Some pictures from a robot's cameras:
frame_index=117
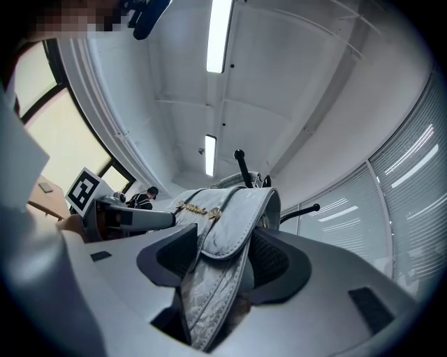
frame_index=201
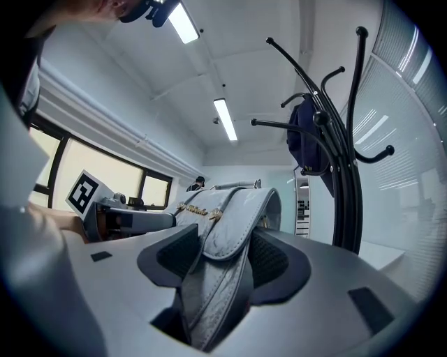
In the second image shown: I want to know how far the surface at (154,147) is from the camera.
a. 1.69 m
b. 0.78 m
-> a
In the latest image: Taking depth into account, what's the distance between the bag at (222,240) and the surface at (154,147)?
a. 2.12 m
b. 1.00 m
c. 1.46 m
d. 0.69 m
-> a
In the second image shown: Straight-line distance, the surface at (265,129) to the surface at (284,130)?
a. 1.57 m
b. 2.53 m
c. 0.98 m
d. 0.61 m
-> d
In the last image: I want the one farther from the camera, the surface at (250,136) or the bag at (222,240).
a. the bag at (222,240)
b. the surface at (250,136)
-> b
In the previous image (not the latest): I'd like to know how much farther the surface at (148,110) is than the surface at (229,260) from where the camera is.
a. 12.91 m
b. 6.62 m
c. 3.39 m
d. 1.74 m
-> d
